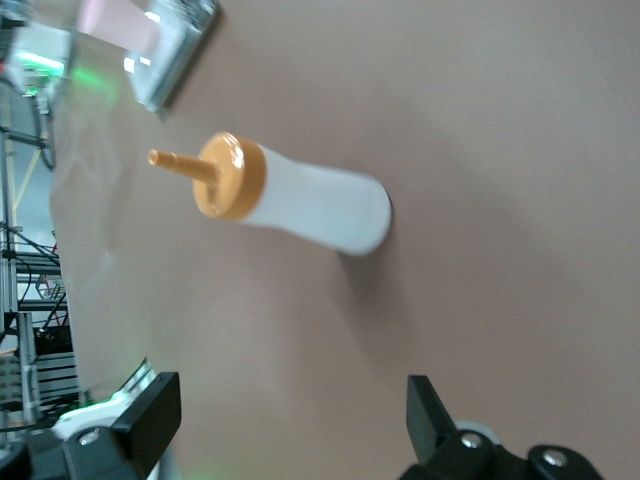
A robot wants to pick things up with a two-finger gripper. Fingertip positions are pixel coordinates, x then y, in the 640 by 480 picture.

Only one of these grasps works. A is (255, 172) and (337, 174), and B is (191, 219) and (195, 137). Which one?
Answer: B

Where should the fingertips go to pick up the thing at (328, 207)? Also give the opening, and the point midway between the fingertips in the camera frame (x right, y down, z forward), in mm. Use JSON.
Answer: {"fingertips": [[206, 217], [210, 127]], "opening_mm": 57, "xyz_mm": [-69, -42, 234]}

